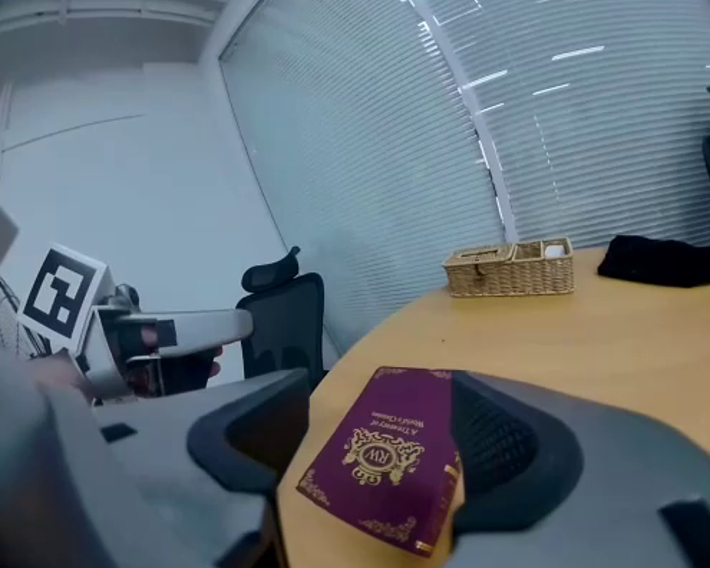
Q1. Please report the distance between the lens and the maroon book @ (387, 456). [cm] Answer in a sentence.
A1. In camera coordinates, the maroon book @ (387, 456) has a depth of 20.7 centimeters.

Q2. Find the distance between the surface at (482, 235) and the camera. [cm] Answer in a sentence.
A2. The image puts the surface at (482, 235) at a depth of 61.7 centimeters.

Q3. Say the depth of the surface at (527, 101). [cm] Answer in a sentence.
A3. The camera's distance to the surface at (527, 101) comes out to 35.9 centimeters.

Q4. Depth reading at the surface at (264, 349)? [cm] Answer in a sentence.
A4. The surface at (264, 349) has a depth from the camera of 89.4 centimeters.

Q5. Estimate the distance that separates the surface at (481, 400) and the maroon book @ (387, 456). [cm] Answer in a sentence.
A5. As the crow flies, the surface at (481, 400) to the maroon book @ (387, 456) is 20.9 centimeters.

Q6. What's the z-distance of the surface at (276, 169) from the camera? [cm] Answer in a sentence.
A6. From the viewpoint of this photo, the surface at (276, 169) is 96.3 centimeters away.

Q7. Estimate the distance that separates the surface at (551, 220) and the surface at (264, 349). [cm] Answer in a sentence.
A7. The surface at (551, 220) and the surface at (264, 349) are 114.6 centimeters apart.

